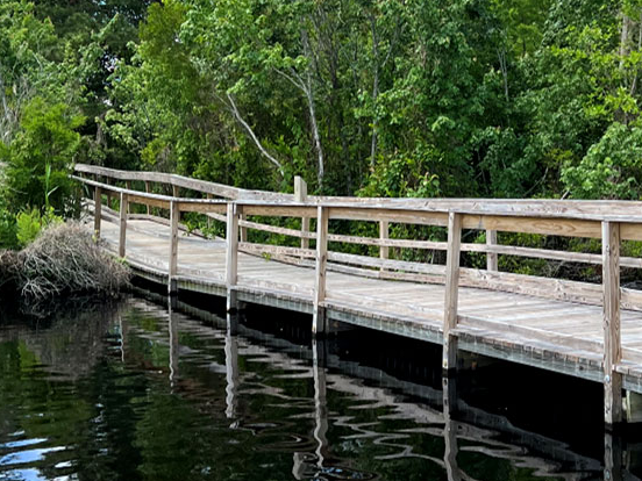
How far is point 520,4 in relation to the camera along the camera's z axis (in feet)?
77.4

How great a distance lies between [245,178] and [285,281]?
877 centimetres

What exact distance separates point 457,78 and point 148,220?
786 centimetres

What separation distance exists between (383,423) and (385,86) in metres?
12.1

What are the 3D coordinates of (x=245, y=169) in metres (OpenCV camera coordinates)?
(-1.60, -1.53, 22.24)

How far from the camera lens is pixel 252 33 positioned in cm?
1918

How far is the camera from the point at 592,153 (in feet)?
58.3

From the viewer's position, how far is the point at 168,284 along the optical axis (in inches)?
677

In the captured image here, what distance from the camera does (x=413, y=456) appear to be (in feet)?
25.0

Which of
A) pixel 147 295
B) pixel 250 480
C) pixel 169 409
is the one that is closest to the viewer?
pixel 250 480

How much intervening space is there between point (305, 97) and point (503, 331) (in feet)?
40.7

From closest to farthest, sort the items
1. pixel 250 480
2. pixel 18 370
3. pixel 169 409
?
1. pixel 250 480
2. pixel 169 409
3. pixel 18 370

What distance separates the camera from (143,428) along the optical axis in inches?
336

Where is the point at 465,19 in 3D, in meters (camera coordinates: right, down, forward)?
(2.70, -4.12, 19.17)

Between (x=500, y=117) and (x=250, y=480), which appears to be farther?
(x=500, y=117)

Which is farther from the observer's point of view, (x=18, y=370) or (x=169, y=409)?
(x=18, y=370)

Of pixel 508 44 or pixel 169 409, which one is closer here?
pixel 169 409

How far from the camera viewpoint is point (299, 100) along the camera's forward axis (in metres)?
21.0

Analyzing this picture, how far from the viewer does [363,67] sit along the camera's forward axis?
1985 centimetres

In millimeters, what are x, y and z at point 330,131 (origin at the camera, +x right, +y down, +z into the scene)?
(204, -2190, 20855)

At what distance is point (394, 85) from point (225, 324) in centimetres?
642

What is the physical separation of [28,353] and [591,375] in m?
7.01

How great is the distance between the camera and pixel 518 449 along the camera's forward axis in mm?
7827
